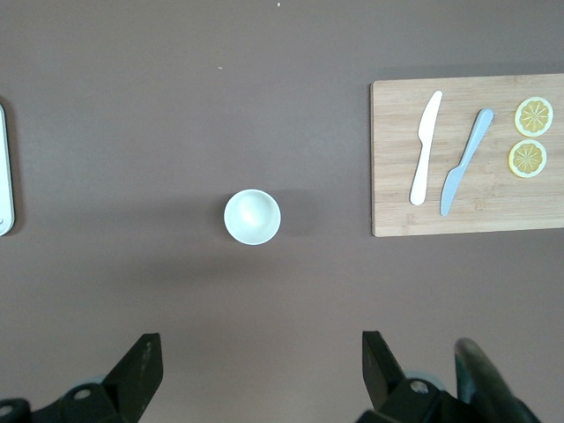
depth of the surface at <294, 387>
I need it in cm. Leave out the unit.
58.5
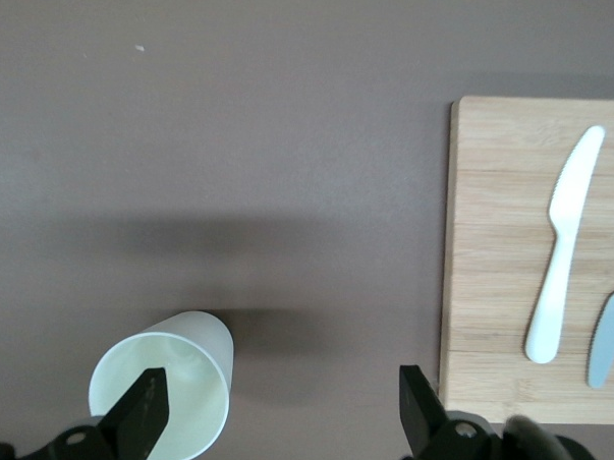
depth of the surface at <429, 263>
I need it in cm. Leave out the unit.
29.6
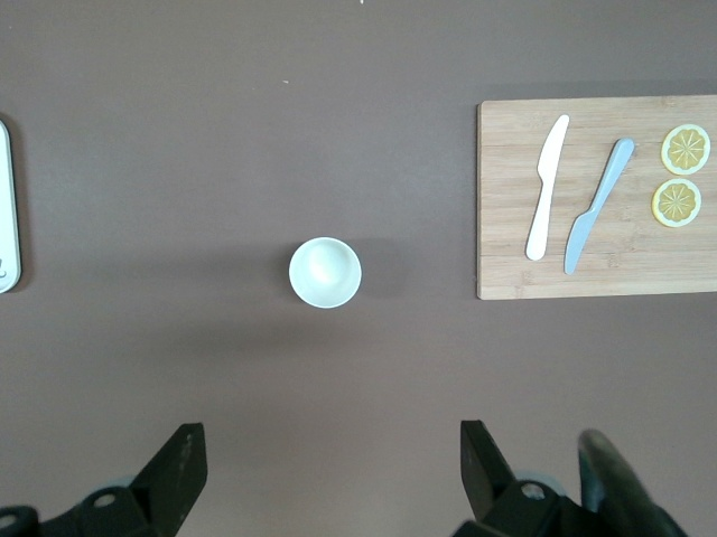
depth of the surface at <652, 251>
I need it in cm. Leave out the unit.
53.4
